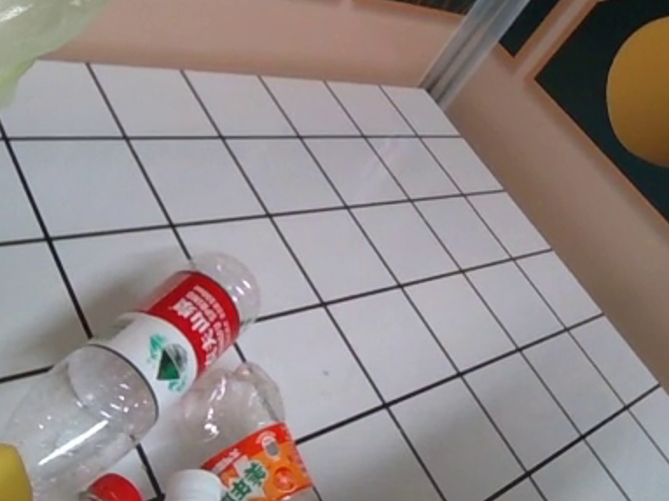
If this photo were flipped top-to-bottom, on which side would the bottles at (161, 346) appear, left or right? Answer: left
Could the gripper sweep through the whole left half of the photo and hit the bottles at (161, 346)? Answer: yes
